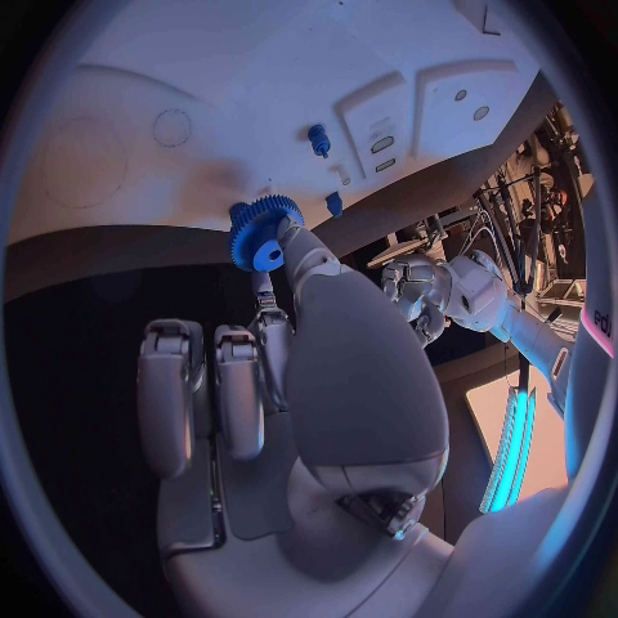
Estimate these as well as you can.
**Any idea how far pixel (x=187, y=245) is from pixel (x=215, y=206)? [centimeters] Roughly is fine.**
9 cm

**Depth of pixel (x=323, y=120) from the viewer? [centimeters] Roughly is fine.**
10 cm

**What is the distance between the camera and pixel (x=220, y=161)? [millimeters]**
103 mm

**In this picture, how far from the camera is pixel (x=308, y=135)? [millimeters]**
111 mm

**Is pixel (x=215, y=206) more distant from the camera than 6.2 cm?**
yes

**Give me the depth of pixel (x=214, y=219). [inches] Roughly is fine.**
7 in

